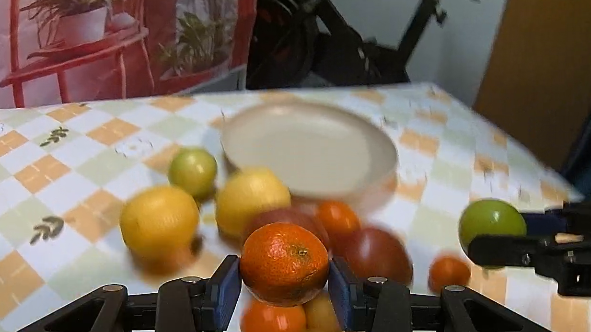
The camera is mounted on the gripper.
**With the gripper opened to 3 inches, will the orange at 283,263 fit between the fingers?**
Yes.

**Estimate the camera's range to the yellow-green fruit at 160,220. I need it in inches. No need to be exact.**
10 inches.

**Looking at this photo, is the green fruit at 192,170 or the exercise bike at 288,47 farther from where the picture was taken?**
The exercise bike.

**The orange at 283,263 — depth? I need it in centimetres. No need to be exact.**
14 centimetres.

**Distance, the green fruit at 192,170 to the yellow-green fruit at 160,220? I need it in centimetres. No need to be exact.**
8 centimetres.

